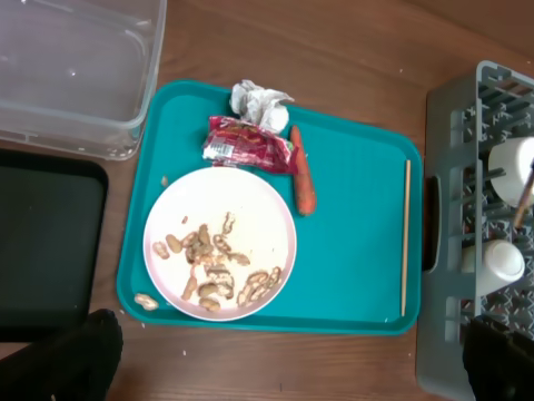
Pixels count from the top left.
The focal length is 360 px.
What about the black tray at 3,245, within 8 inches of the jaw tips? no
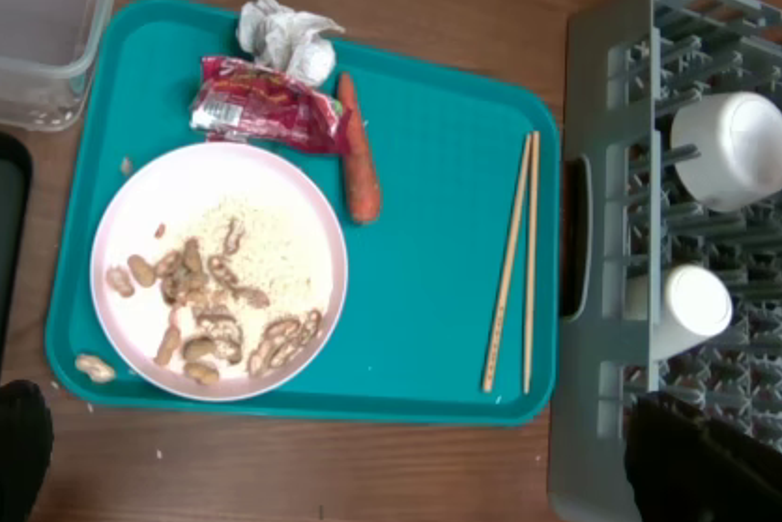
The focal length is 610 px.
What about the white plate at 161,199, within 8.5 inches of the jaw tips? no
